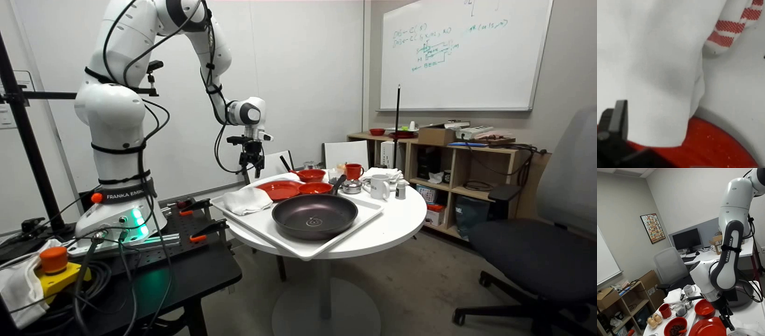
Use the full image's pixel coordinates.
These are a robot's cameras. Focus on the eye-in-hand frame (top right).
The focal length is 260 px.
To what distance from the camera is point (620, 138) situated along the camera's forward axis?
0.355 ft

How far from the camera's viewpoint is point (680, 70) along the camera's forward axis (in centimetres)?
24.5

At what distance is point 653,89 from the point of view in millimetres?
250

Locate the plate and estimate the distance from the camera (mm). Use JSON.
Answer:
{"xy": [709, 145], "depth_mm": 276}

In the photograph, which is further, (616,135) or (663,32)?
(663,32)

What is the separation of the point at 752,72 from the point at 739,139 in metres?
0.074

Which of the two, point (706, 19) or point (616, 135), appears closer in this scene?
point (616, 135)

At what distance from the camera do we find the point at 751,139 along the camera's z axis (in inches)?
11.69

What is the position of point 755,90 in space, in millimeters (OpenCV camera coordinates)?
(78, 7, 291)

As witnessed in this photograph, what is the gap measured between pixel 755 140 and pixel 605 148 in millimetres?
228

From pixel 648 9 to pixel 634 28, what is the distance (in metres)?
0.023

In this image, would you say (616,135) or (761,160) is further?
(761,160)

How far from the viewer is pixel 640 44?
24.9 cm

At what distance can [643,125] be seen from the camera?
0.252m

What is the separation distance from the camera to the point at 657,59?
0.809 ft

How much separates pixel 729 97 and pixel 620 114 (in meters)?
0.176

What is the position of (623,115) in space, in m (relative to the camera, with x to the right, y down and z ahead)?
(-0.030, 0.016, 0.133)

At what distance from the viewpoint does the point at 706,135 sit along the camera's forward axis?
273 mm
